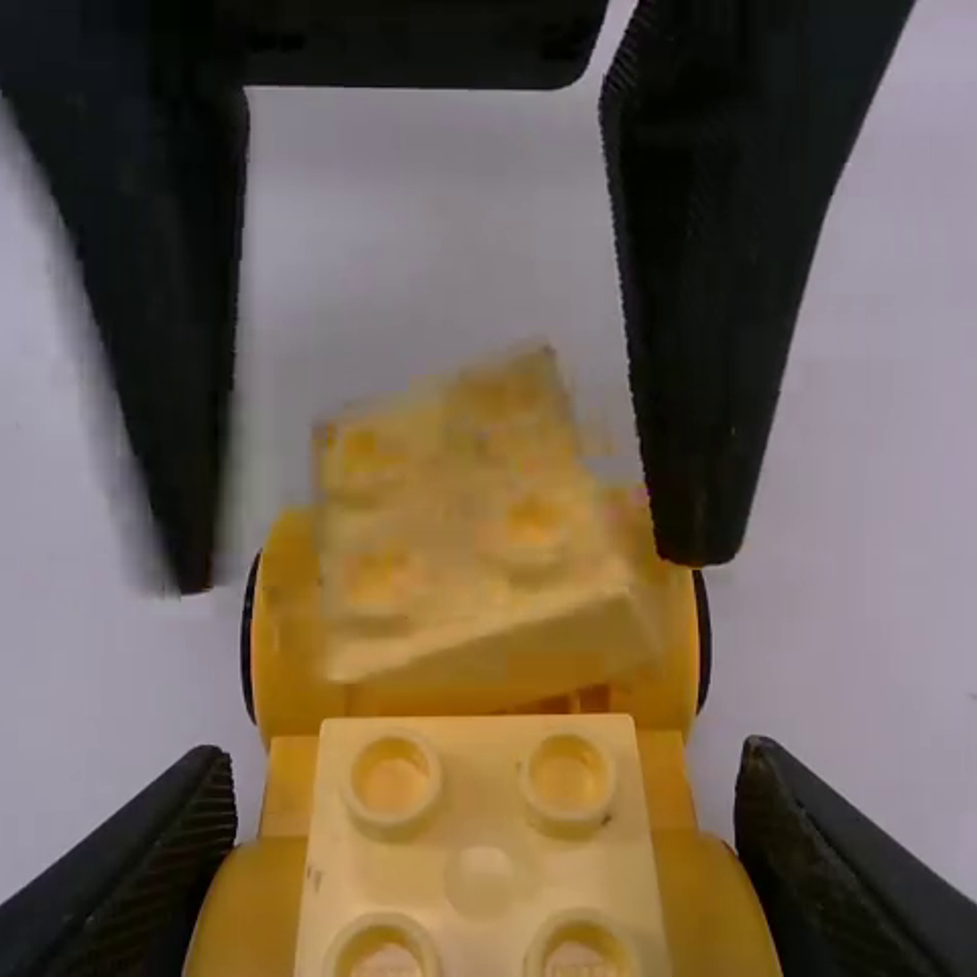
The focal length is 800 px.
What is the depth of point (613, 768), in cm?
7.2
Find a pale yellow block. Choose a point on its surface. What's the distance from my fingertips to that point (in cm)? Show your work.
Where the fingertips would meet: at (482, 790), depth ≈ 9.5 cm
Pale yellow block: at (471, 835), depth ≈ 7.0 cm
Ahead = object depth - fingertip depth = 7.0 - 9.5 = -2.5 cm
Right of the fingertips ≈ -0.1 cm
Down from the fingertips ≈ -0.5 cm
Total distance = √(ahead² + right² + down²) = √((-2.5)² + (-0.1)² + (-0.5)²) = 2.6 cm
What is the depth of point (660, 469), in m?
0.08
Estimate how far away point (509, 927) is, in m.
0.07
